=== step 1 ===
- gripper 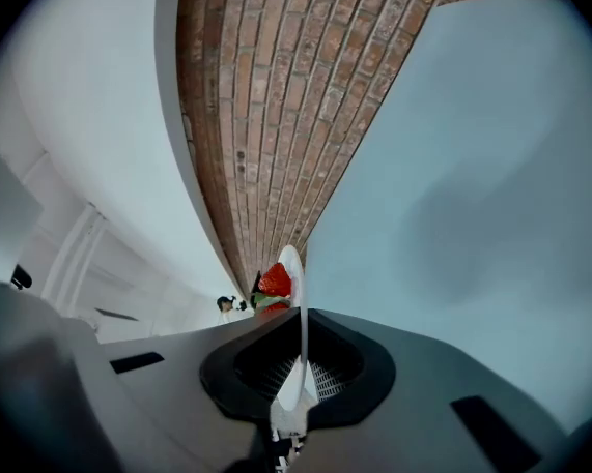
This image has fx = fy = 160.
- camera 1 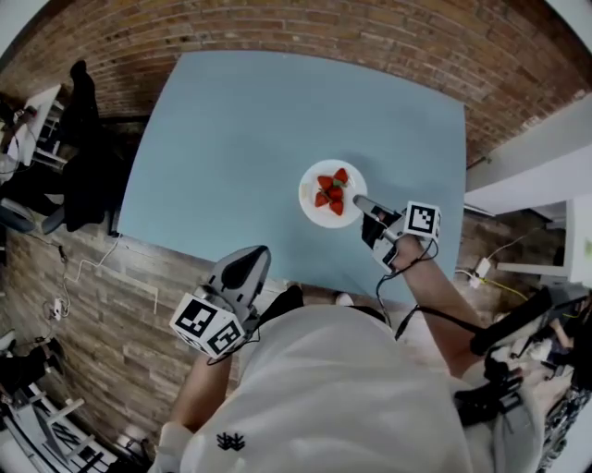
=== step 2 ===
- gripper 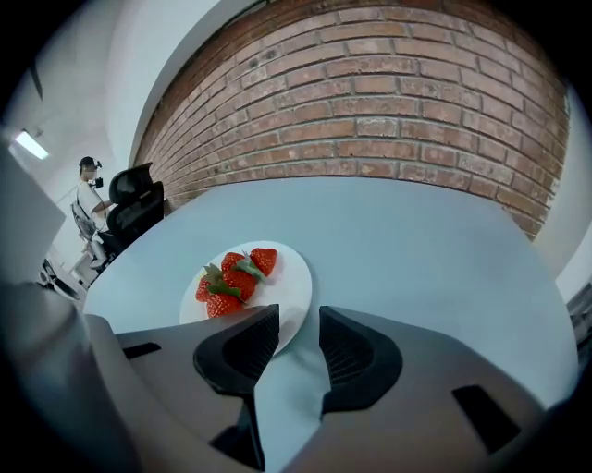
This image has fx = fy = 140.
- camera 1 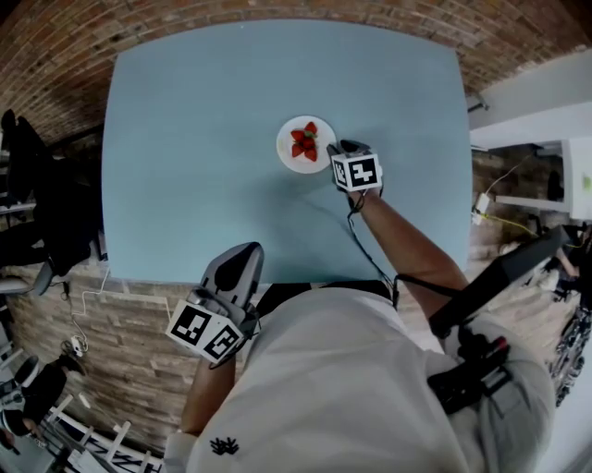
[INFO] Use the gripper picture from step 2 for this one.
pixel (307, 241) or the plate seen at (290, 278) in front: the plate seen at (290, 278)
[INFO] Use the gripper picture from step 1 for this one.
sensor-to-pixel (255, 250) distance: 135.6 cm
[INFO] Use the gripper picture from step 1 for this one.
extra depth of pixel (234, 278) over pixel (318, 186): 130.7 cm
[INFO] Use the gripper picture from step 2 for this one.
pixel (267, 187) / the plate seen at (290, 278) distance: 38.8 cm
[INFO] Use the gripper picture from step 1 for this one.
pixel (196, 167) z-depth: 66.1 cm
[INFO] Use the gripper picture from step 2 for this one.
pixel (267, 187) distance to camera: 45.4 cm
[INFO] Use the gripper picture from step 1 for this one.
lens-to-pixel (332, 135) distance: 48.2 cm
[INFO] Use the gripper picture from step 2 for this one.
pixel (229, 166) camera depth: 58.0 cm
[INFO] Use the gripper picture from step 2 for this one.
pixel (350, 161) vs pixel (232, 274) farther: pixel (350, 161)
